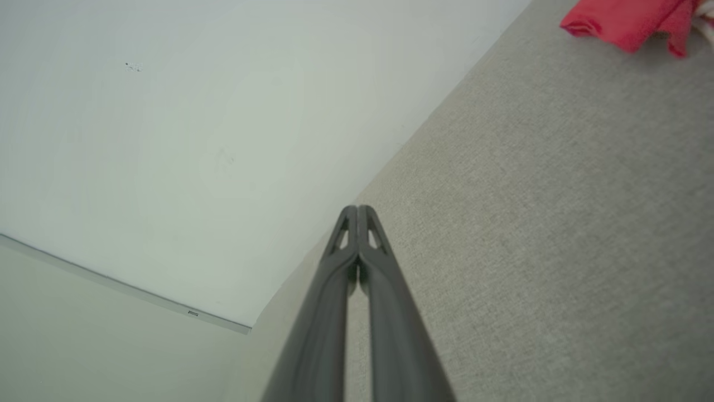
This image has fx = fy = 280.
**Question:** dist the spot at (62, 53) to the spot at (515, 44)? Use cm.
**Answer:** Around 86.7 centimetres.

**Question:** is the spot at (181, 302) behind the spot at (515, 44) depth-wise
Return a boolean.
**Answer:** True

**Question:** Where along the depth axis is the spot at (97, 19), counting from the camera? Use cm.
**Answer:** 51.8 centimetres or so.

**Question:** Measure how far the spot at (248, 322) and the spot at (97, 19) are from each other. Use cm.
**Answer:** It's about 105.0 centimetres.

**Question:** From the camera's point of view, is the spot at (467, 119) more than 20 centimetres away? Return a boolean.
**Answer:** True

